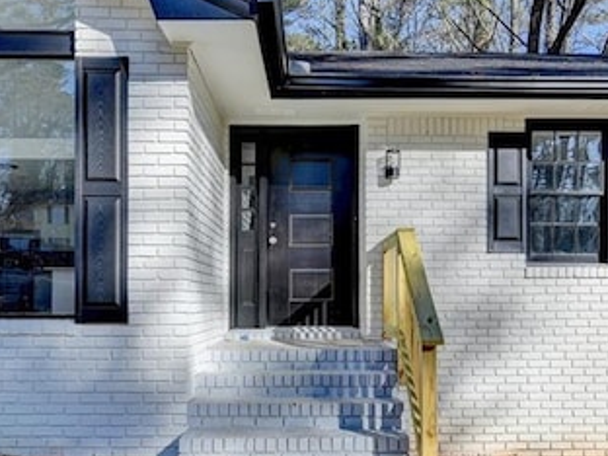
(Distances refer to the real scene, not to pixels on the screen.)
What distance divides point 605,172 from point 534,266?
106cm

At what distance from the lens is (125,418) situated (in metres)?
4.99

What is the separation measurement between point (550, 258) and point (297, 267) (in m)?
2.42

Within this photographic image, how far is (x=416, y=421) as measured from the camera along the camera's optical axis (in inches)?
176

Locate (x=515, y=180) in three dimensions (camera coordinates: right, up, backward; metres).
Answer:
(1.89, 0.43, -6.12)

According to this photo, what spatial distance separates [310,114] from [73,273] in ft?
8.53

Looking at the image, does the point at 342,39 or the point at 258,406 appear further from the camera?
the point at 342,39

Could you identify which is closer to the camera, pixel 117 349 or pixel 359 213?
pixel 117 349

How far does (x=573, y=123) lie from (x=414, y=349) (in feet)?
9.51

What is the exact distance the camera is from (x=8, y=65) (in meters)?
5.37

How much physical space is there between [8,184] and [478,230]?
373cm

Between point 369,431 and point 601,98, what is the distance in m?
3.31

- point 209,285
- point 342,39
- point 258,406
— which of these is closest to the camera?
point 258,406

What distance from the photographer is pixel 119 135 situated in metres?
5.08

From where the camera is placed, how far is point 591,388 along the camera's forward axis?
231 inches

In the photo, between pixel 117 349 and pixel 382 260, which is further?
pixel 382 260

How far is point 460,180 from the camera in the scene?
20.3 feet

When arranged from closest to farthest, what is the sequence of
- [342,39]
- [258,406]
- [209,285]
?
[258,406] → [209,285] → [342,39]

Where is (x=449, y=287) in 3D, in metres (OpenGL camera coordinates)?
(1.29, -0.53, -6.09)

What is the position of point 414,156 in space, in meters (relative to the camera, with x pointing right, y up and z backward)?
(1.00, 0.64, -6.26)

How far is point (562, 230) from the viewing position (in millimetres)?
6125

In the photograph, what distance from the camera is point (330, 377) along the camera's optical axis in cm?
505

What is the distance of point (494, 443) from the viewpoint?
5924 millimetres
